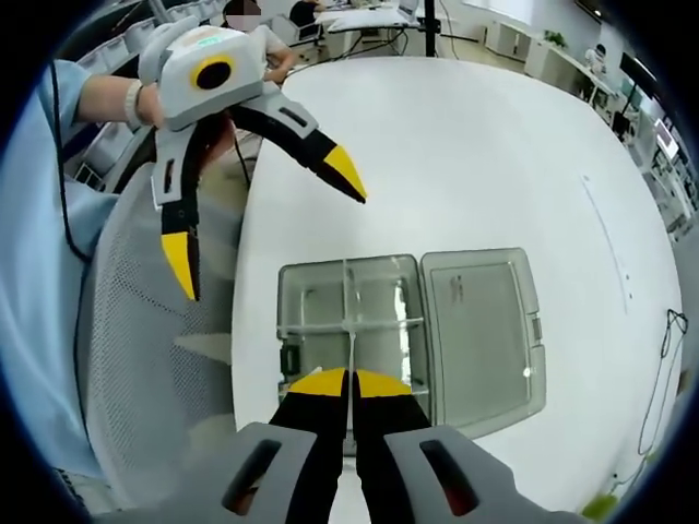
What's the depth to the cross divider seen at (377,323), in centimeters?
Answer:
about 21.1 cm
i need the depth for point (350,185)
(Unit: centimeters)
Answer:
about 17.2 cm
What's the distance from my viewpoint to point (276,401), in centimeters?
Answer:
about 19.7 cm
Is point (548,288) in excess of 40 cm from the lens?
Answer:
no
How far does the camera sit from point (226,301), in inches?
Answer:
about 10.2 in
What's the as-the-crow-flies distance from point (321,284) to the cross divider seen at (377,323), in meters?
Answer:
about 0.069 m
